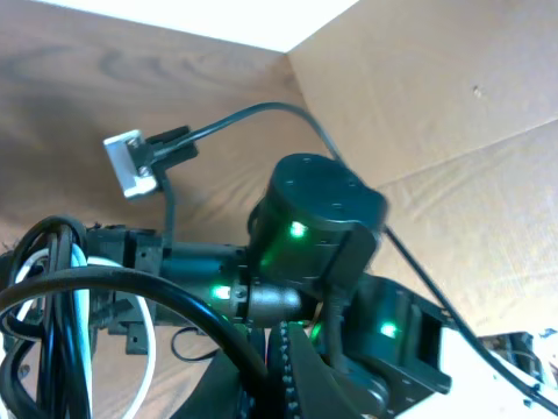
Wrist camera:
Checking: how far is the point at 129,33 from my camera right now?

The depth is 58.4 cm.

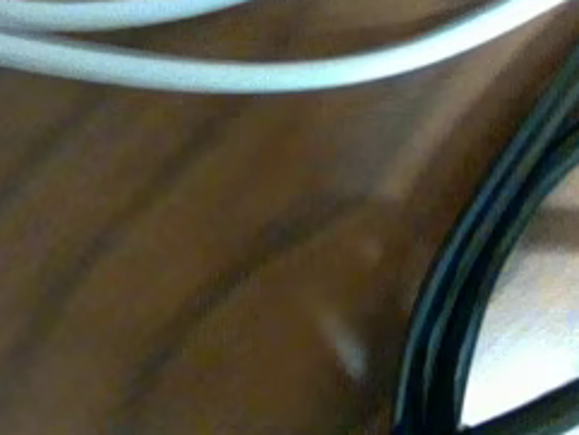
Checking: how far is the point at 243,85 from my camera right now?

The depth is 8.8 cm.

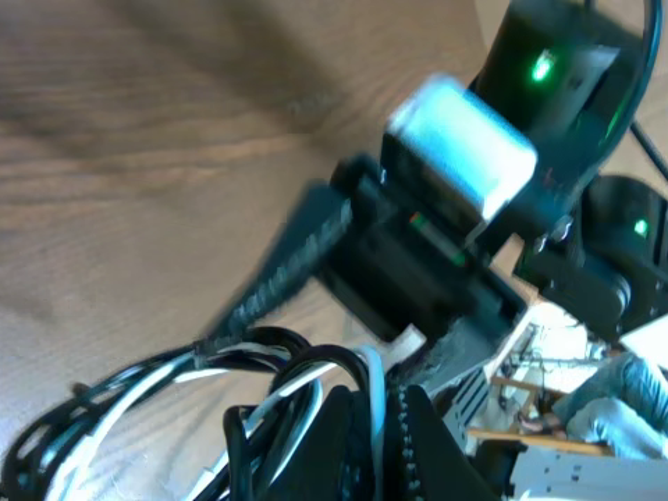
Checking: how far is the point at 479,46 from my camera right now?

The depth is 82.4 cm.

